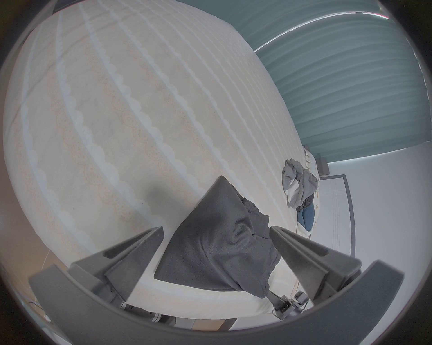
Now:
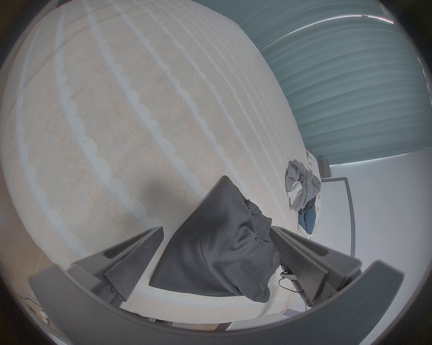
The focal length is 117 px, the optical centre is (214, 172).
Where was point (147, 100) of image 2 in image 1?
[148, 109]
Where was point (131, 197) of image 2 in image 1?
[137, 197]
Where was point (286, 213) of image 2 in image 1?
[284, 211]
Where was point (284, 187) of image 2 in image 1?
[281, 185]
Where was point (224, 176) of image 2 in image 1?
[221, 177]
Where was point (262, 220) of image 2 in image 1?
[259, 218]
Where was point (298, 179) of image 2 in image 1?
[294, 177]
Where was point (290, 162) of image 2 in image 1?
[287, 161]
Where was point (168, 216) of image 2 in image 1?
[171, 213]
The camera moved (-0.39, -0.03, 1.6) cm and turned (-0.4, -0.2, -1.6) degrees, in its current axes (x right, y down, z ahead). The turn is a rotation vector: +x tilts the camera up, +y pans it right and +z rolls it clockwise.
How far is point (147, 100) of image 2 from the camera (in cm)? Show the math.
Same point in image 1: (148, 109)
Lens distortion: too large to triangulate
Depth by eye ≈ 12.9 cm
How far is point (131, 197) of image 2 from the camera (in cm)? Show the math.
Same point in image 1: (137, 197)
Lens distortion: too large to triangulate
Depth by eye ≈ 11.0 cm
